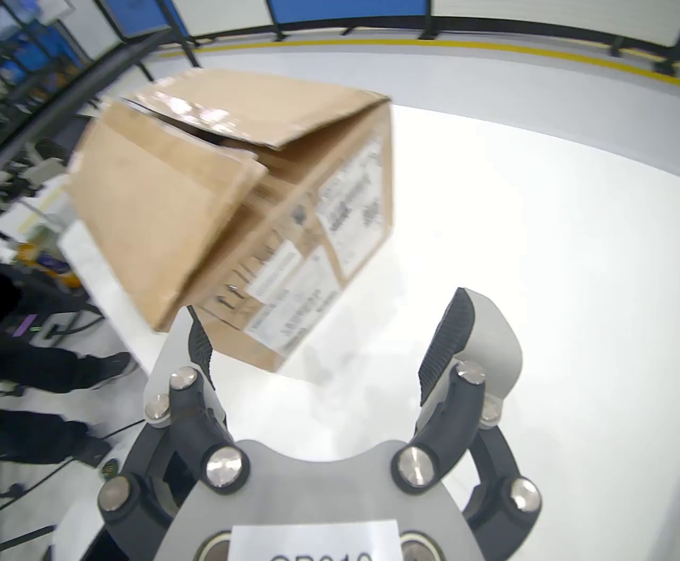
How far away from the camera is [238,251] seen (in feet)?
0.542

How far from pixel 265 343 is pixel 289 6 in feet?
10.673

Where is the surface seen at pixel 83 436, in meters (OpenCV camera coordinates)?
(-0.819, 0.515, 0.786)

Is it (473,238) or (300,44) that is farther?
(300,44)

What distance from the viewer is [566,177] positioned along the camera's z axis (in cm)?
31.1

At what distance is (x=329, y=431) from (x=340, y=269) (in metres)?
0.160

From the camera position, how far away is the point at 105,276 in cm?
43.6

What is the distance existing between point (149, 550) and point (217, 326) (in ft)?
0.465

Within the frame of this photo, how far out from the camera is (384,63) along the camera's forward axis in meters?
1.802

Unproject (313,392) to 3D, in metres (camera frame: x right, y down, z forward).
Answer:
(-0.022, 0.120, 0.270)

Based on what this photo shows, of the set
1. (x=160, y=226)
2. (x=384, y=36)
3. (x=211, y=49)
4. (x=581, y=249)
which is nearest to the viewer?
(x=160, y=226)

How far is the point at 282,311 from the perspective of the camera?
9.34 inches

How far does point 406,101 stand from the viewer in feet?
5.060

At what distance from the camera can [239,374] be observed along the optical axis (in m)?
0.298

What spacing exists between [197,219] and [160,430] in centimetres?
11.9

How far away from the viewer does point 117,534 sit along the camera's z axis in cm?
5.5

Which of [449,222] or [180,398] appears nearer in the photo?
[180,398]

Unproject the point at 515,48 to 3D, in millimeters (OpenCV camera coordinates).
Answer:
(1211, -1533, 1535)

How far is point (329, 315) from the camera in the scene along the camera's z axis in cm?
30.5

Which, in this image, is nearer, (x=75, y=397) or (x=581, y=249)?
(x=581, y=249)

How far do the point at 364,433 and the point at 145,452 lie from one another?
0.214 meters

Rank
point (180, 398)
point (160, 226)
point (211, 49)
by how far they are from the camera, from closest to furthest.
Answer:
point (180, 398), point (160, 226), point (211, 49)

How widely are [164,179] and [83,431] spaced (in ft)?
3.624
